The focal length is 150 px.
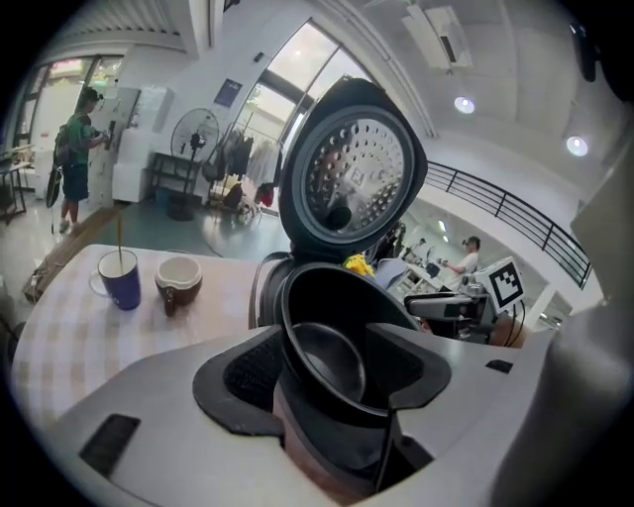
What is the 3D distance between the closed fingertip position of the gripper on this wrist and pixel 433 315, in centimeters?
17.9

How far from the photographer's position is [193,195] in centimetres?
201.0

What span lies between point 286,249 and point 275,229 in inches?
26.56

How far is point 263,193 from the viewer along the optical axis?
2568mm

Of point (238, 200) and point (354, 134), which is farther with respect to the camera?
point (238, 200)

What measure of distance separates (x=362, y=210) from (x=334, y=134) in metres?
0.140

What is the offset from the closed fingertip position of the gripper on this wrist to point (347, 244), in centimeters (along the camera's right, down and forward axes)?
(4.1, -7.0, 17.5)

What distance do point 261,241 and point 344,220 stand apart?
7.071 feet

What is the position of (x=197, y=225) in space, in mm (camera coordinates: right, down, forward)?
(-1696, -376, 1695)

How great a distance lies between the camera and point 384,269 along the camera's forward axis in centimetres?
165.1

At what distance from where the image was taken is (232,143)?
1.797 meters

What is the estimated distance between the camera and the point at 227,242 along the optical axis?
69.08 inches

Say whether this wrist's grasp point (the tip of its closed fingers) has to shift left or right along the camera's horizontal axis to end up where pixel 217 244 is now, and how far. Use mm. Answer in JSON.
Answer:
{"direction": "left", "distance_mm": 1285}

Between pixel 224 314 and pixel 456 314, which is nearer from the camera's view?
pixel 456 314

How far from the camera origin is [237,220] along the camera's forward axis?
2.326 meters

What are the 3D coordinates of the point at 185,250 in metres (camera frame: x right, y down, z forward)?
(-1.434, -0.028, 1.266)

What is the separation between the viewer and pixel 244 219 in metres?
2.331

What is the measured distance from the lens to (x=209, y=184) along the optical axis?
203.6 centimetres

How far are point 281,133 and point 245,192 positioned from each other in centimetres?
140.0

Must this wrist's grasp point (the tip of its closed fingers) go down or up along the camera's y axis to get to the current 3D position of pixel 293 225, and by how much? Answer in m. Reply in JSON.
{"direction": "up", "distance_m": 0.093}

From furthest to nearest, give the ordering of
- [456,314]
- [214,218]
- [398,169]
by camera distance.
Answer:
[214,218] > [398,169] > [456,314]

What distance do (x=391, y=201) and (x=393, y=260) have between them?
155.6 centimetres

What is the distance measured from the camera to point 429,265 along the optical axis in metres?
2.093

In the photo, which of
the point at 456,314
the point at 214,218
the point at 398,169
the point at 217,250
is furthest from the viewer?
the point at 214,218

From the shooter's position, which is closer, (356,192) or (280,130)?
(356,192)

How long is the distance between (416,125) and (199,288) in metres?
6.141

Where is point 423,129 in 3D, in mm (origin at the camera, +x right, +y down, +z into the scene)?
(3394, -4137, 3581)
